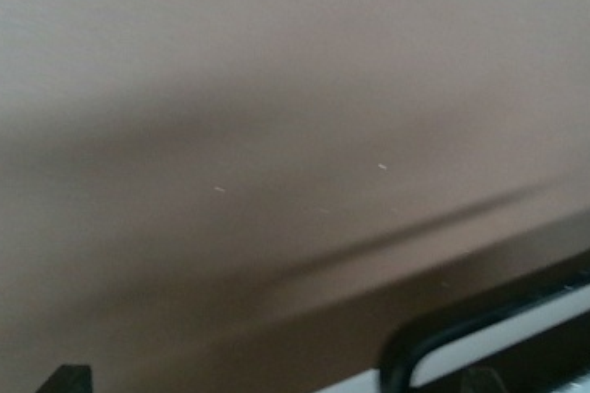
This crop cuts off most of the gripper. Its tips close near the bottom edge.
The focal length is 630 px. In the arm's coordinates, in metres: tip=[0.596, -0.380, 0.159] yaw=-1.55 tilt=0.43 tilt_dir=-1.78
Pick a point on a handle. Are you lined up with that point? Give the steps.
Handle: pixel (440, 327)
Spot straight below the gripper: (161, 216)
Error right in the picture ≈ 0.069 m
Error up in the picture ≈ -0.011 m
Picture right, in the arm's axes = (cos(yaw), sin(yaw)) = (cos(-1.55), sin(-1.55)) = (0.021, -1.000)
Picture up, in the arm's axes = (-sin(yaw), cos(yaw)) = (1.000, 0.021)
Move = error right × picture right + error up × picture up = 0.069 × (0.021, -1.000) + (-0.011) × (1.000, 0.021) = (-0.010, -0.069) m
New position = tip + move = (0.596, -0.380) + (-0.010, -0.069) = (0.586, -0.449) m
Length of the move = √((-0.010)² + (-0.069)²) = 0.070 m
Lined up (within 0.02 m)? 0.070 ≥ 0.02, so no
